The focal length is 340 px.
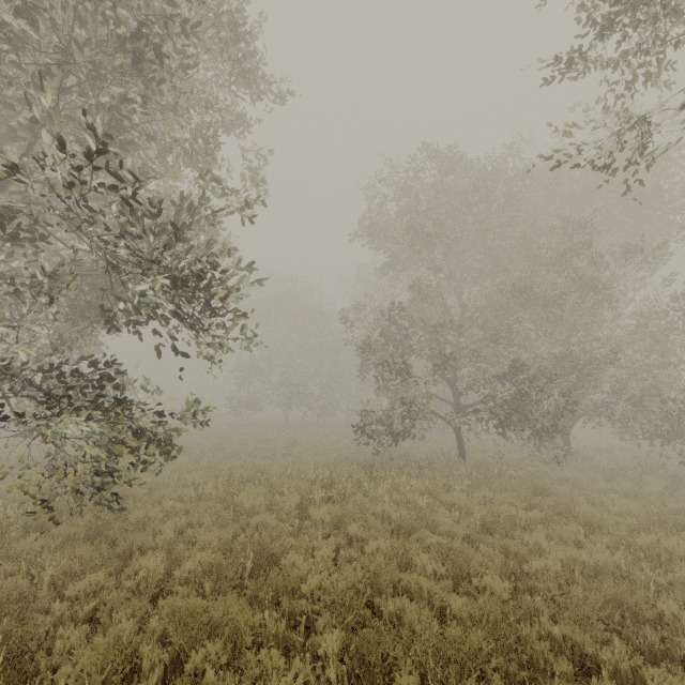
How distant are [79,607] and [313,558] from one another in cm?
366

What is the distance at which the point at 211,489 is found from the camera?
950 centimetres

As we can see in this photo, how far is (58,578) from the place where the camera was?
16.7 feet

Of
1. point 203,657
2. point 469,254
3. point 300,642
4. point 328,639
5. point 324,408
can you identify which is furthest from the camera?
point 324,408

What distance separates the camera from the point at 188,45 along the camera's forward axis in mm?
5188

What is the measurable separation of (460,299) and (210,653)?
1604 cm

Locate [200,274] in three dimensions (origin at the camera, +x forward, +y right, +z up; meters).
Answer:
(4.38, -1.81, 0.87)

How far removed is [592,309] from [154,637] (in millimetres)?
15263

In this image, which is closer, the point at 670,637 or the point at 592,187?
the point at 670,637

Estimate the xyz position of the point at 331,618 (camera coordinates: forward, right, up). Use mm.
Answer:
(4465, -147, -3593)

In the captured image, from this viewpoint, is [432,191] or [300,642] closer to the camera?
[300,642]

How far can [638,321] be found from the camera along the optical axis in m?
15.8

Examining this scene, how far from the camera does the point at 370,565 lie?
5402 millimetres

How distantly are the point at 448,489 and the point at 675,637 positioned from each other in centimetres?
755

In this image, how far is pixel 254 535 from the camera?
22.6 feet

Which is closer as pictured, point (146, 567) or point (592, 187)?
point (146, 567)

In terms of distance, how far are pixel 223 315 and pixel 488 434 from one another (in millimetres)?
11200

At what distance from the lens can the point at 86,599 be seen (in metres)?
4.84

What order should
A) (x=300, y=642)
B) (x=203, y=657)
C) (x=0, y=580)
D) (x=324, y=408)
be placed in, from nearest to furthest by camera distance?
(x=203, y=657) < (x=300, y=642) < (x=0, y=580) < (x=324, y=408)

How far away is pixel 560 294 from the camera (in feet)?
41.4

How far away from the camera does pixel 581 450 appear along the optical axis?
63.3 ft

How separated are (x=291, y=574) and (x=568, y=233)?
46.2ft

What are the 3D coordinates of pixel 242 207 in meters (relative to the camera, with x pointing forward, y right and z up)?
(5.46, -1.59, 2.16)
